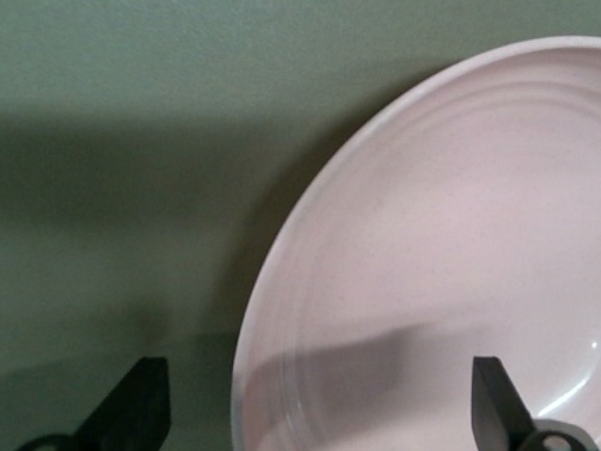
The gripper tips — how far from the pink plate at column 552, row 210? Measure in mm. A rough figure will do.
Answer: 93
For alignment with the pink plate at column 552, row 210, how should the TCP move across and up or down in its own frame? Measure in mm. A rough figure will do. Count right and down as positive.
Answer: [78, -45]
